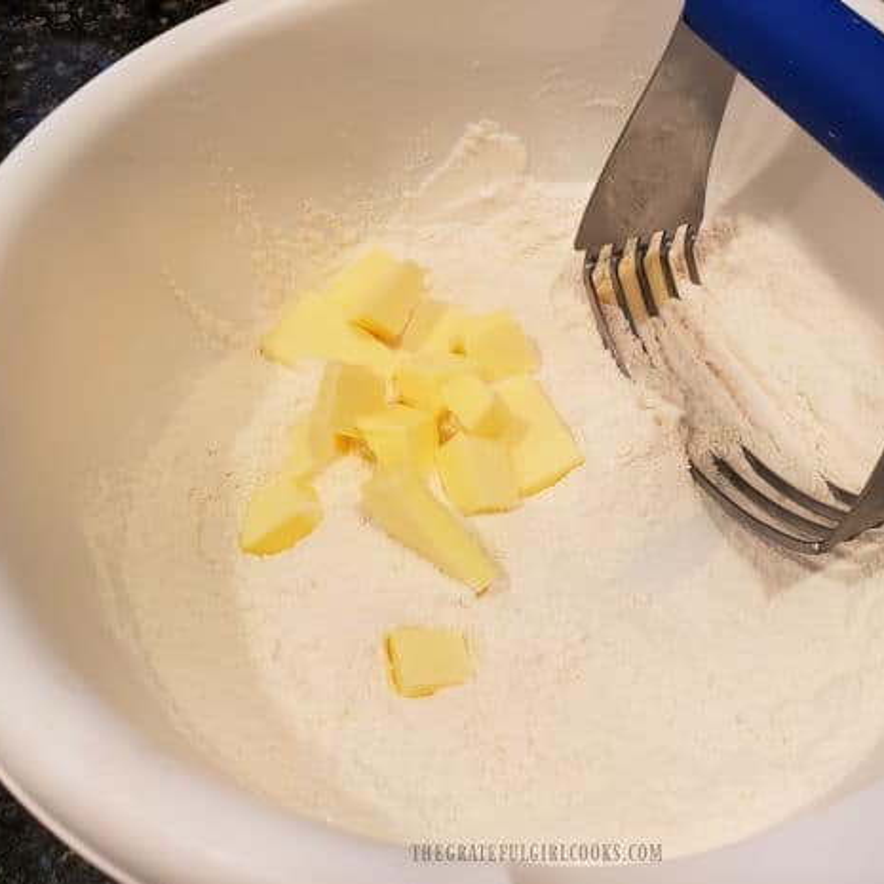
Work out how far the cubed yellow butter at 426,525 is from the camera's viewpoint.
around 14.4 inches
Tell me the actual length of the cubed yellow butter at 426,525.
around 1.4 inches
